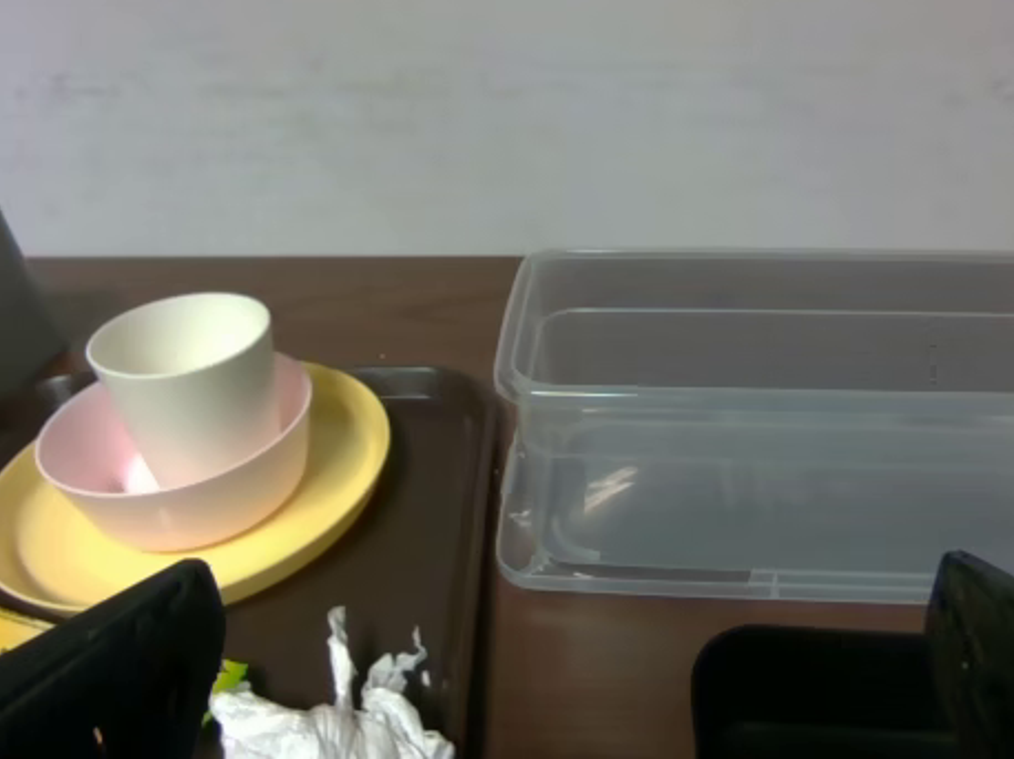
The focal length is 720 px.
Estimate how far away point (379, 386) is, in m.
0.430
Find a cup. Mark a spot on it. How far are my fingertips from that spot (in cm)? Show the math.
Where the fingertips would meet: pixel (558, 621), depth: about 9.5 cm
Cup: pixel (147, 352), depth: about 32.3 cm
Forward = object depth - fingertip depth = 32.3 - 9.5 = 22.8 cm
Right of the fingertips: about -18.6 cm
Down from the fingertips: about -3.7 cm
Total distance = sqrt(forward^2 + right^2 + down^2) = sqrt(22.8^2 + (-18.6)^2 + (-3.7)^2) = 29.7 cm
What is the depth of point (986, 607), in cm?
8.1
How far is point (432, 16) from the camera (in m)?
0.517
